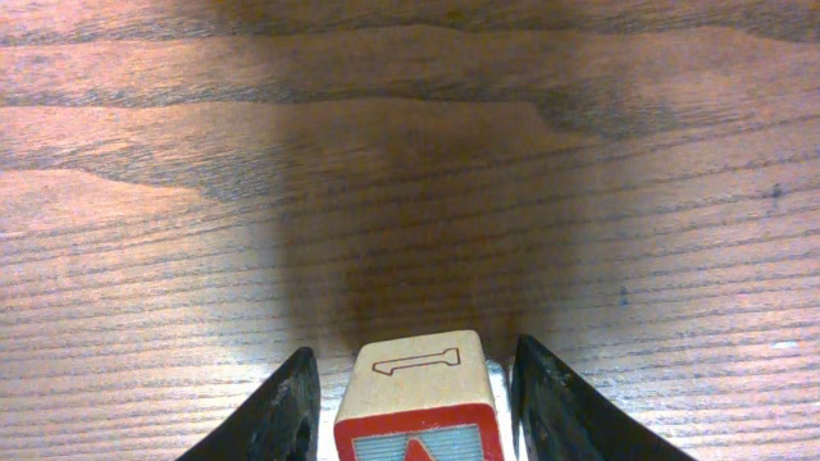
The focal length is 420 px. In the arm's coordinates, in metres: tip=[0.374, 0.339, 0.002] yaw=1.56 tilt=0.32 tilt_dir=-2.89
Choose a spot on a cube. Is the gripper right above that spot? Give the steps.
Cube: pixel (417, 410)
Where the gripper would land: (405, 381)
Error right in the picture ≈ 0.004 m
Error up in the picture ≈ 0.006 m (measured in the arm's xy plane; from this camera angle, the point appears below the landing spot)
Picture right, in the arm's axes = (cos(yaw), sin(yaw)) = (cos(1.56), sin(1.56)) = (0.011, 1.000)
Picture up, in the arm's axes = (-sin(yaw), cos(yaw)) = (-1.000, 0.011)
Move = error right × picture right + error up × picture up = 0.004 × (0.011, 1.000) + 0.006 × (-1.000, 0.011) = (-0.006, 0.004) m
New position = tip + move = (0.374, 0.339) + (-0.006, 0.004) = (0.368, 0.343) m
Length of the move = √((-0.006)² + 0.004²) = 0.007 m
Lined up (within 0.02 m)? 0.007 < 0.02, so yes
